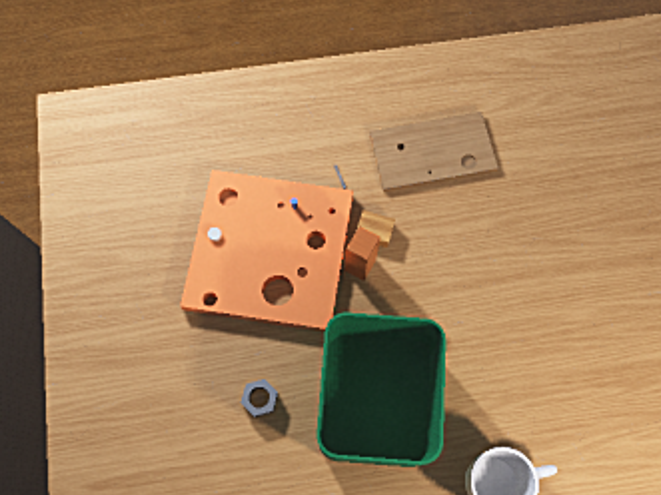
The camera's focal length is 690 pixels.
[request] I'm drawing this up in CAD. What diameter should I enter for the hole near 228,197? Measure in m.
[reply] 0.025
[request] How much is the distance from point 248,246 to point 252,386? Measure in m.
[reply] 0.174
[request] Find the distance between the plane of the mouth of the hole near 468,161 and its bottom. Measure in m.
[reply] 0.005
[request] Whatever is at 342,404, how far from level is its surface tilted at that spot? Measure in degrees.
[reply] 0
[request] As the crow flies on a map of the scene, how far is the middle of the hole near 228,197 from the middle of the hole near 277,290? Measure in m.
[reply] 0.140
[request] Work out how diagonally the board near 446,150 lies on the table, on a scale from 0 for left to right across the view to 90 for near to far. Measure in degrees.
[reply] 11
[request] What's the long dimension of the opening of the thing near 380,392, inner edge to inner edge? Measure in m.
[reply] 0.146
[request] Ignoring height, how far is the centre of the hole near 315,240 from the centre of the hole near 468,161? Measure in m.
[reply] 0.230
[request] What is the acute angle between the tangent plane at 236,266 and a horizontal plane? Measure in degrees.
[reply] 0
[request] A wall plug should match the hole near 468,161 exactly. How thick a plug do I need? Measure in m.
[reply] 0.021
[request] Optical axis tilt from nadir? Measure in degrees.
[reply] 19
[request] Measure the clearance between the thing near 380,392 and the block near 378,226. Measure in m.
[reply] 0.115
